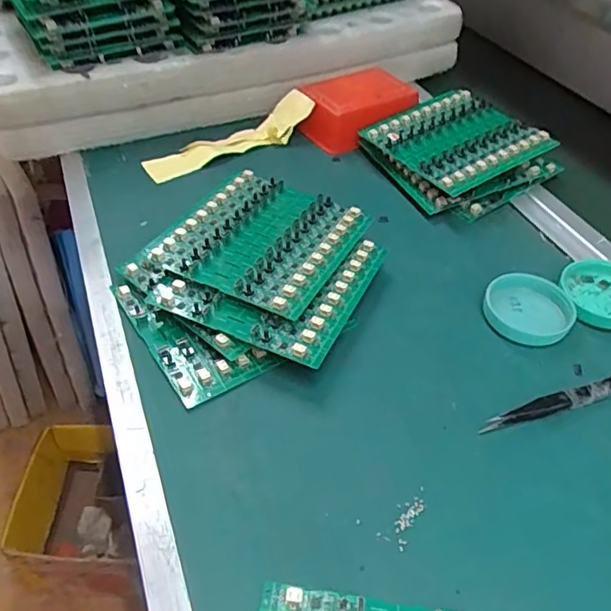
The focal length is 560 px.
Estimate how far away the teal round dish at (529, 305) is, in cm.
42.7
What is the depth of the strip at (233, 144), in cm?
58.7
